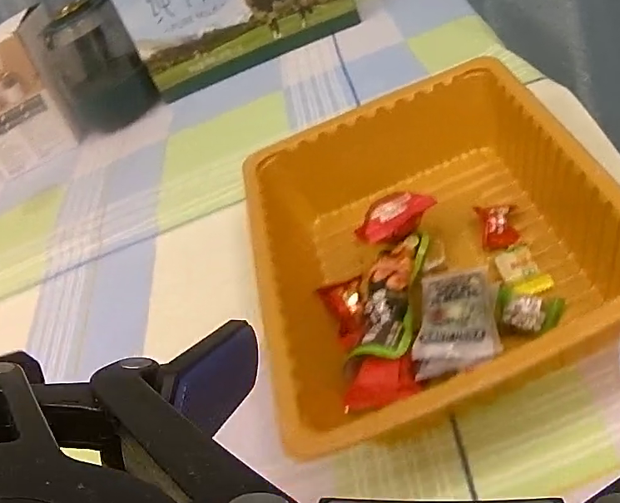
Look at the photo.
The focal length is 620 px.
distance from camera to the spot at [7, 98] (metres) ... 0.75
the spot at [35, 418] camera range (metres) ... 0.08
the spot at [282, 41] z distance from camera (metres) ... 0.74
the spot at [41, 166] vs the spot at [394, 293] nearer ... spot at [394, 293]
deeper object, the spot at [528, 15] vs the spot at [613, 452] ... spot at [528, 15]
